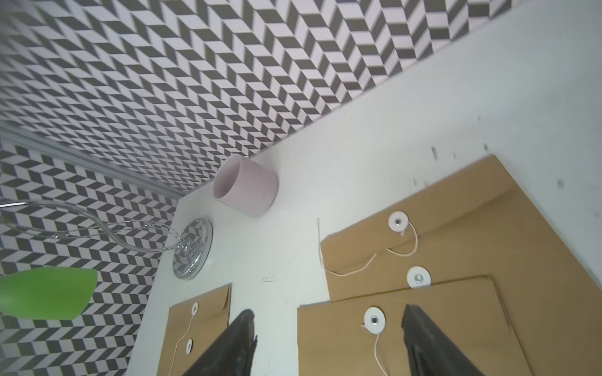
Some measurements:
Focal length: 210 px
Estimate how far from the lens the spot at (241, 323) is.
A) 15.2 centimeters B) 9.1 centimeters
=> B)
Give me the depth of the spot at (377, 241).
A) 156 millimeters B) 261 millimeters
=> B)
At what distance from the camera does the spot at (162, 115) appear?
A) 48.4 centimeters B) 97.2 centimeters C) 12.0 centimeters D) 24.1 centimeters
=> A)
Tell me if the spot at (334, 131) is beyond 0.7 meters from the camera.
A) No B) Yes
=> A)
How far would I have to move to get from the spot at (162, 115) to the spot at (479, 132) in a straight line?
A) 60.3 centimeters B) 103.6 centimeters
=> A)
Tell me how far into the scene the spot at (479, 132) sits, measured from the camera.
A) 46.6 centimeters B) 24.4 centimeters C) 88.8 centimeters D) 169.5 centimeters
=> B)
